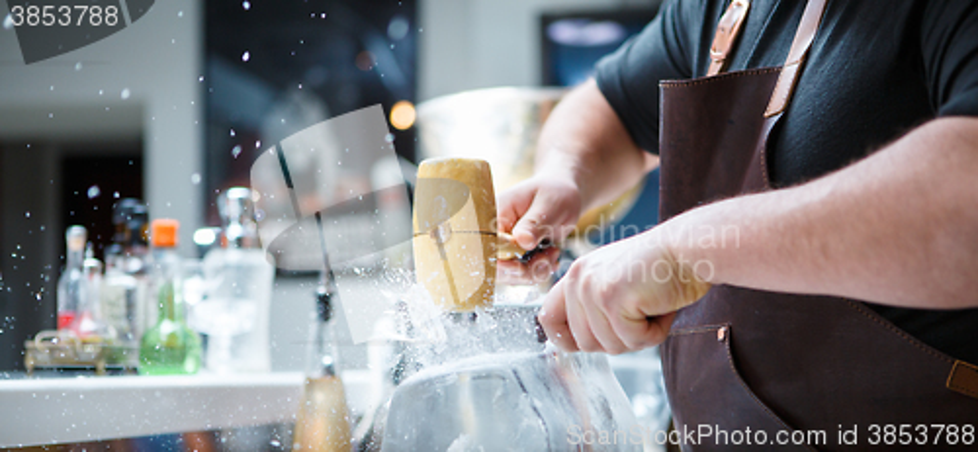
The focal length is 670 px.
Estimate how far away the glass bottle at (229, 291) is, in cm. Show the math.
Edge pixels: (238, 187), (230, 372)
Actual size ≈ 38.9 cm
Size in pixels = √((238 − 230)² + (372 − 187)²) = 185 px
Depth = focal length × actual size / size in pixels = 670 × 38.9 / 185 = 140.9 cm
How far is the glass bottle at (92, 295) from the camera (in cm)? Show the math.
Edge pixels: (88, 258), (107, 342)
Actual size ≈ 16.5 cm
Size in pixels = √((107 − 88)² + (342 − 258)²) = 86 px
Depth = focal length × actual size / size in pixels = 670 × 16.5 / 86 = 128.5 cm
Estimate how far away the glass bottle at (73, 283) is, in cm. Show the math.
Edge pixels: (77, 224), (63, 329)
Actual size ≈ 20.2 cm
Size in pixels = √((77 − 63)² + (329 − 224)²) = 106 px
Depth = focal length × actual size / size in pixels = 670 × 20.2 / 106 = 127.7 cm
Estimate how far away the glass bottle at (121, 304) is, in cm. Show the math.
Edge pixels: (123, 254), (123, 340)
Actual size ≈ 16.8 cm
Size in pixels = 340 − 254 = 86 px
Depth = focal length × actual size / size in pixels = 670 × 16.8 / 86 = 130.9 cm
